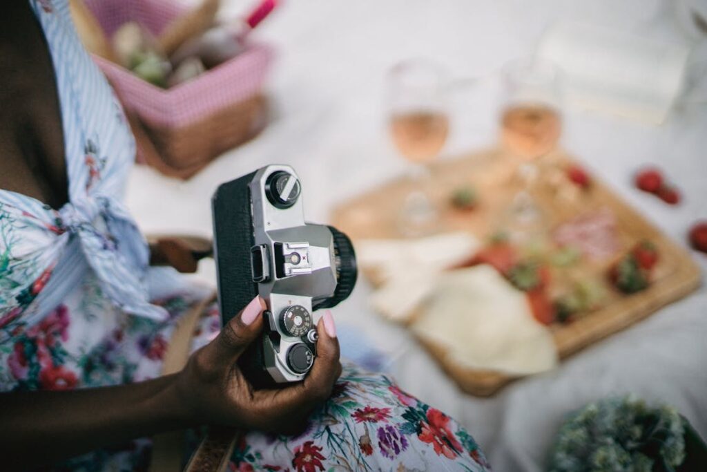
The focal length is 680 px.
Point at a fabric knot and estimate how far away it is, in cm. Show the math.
Pixel: (82, 212)
Endpoints: (61, 222), (106, 202)
Size in pixels = sqrt((106 - 61)^2 + (222 - 202)^2) = 49 px
Physical size: about 3.4 cm
Depth = focal length * physical size / size in pixels = 680 * 3.4 / 49 = 47.2 cm
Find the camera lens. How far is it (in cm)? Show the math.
Pixel: (342, 269)
Endpoints: (335, 305), (346, 235)
Size in pixels = sqrt((346 - 335)^2 + (305 - 235)^2) = 71 px
Physical size: about 4.9 cm
Depth = focal length * physical size / size in pixels = 680 * 4.9 / 71 = 46.9 cm
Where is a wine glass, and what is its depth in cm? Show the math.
Pixel: (529, 128)
Endpoints: (525, 231), (532, 58)
Size in pixels = sqrt((532 - 525)^2 + (231 - 58)^2) = 173 px
Physical size: about 17.7 cm
Depth = focal length * physical size / size in pixels = 680 * 17.7 / 173 = 69.6 cm
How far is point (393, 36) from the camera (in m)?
0.920
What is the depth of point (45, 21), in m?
0.482
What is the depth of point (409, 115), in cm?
69.3
